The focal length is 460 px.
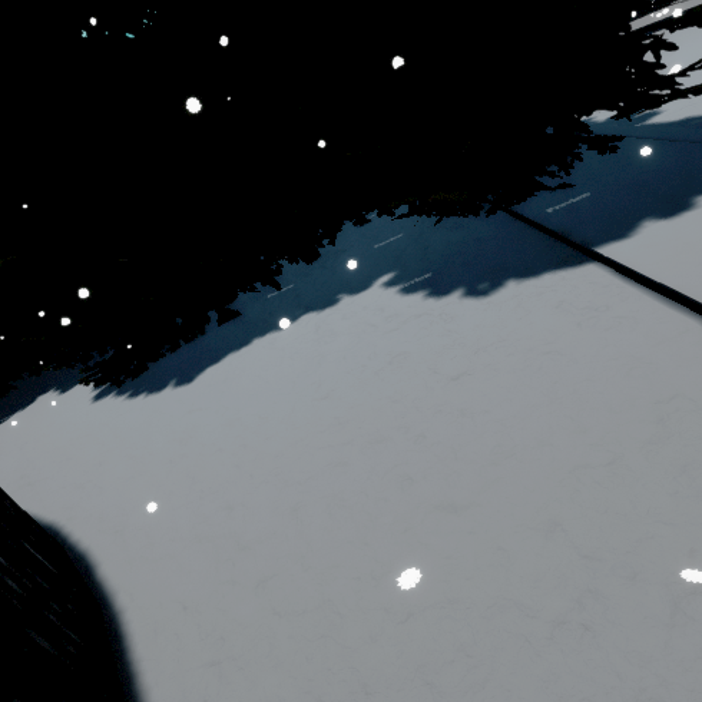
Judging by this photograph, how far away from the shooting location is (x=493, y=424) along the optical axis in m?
4.13

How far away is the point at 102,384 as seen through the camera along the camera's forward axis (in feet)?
29.6

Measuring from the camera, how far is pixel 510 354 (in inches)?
190

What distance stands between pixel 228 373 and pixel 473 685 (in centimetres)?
573

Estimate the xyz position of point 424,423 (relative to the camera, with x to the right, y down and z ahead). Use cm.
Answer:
(70, 69, 452)

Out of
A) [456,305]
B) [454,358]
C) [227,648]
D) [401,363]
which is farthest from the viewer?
[456,305]

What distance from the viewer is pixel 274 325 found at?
8359 millimetres

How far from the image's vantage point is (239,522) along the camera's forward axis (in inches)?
175

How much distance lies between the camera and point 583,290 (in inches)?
206

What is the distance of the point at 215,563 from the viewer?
414cm

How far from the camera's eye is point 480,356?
502 cm

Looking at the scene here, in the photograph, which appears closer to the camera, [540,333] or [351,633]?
[351,633]

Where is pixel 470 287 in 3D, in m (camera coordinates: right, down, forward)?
(1.64, -0.89, 6.39)

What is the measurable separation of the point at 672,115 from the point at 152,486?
10729 mm

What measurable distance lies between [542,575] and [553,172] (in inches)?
241

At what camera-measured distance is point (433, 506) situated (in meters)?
3.70

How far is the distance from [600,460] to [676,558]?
79 cm

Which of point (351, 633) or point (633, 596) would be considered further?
point (351, 633)

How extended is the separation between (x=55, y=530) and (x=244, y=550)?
3.26 m

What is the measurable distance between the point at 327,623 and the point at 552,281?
4.44 meters

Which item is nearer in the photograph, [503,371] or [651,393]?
[651,393]

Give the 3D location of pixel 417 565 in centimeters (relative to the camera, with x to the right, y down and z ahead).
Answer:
(46, 150, 334)

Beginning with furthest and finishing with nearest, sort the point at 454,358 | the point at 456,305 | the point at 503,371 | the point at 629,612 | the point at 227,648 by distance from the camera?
the point at 456,305
the point at 454,358
the point at 503,371
the point at 227,648
the point at 629,612
